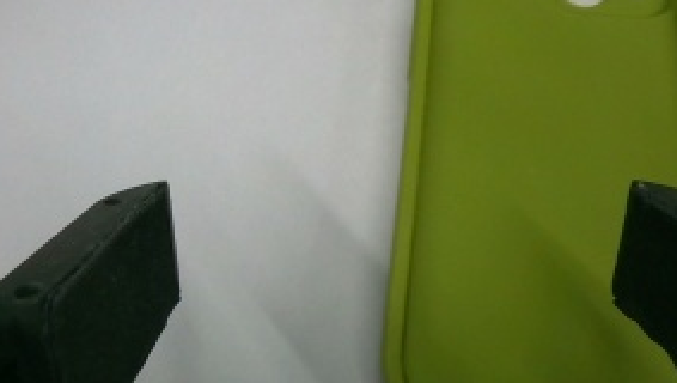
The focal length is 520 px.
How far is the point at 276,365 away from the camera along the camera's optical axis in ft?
0.394

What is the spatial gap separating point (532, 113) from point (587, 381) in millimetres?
68

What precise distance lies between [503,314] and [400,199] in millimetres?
36

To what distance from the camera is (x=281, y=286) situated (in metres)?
0.127

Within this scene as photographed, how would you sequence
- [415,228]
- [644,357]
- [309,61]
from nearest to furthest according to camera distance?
[644,357]
[415,228]
[309,61]

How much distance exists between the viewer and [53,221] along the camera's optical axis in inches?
5.51

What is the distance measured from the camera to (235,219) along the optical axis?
0.135 metres

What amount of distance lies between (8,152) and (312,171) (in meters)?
0.088

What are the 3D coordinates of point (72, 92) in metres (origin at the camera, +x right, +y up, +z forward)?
(-0.079, 0.030, 0.155)

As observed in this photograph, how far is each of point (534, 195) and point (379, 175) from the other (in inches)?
1.56

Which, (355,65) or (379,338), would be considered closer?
(379,338)

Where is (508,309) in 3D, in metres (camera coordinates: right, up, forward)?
(0.039, -0.027, 0.120)

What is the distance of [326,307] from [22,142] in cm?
10.1

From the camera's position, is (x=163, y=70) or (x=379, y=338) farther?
(x=163, y=70)

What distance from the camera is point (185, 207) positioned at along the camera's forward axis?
0.452ft

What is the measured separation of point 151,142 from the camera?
0.146m

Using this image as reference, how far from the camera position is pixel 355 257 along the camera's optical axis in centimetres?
12.8

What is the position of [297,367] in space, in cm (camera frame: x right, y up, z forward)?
(-0.9, -4.0, 11.9)

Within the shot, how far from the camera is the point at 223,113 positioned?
0.483 ft

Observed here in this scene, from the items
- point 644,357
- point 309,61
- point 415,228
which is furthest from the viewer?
point 309,61

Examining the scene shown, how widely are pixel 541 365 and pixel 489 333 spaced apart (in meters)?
0.013

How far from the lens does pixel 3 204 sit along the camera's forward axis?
14.3 cm
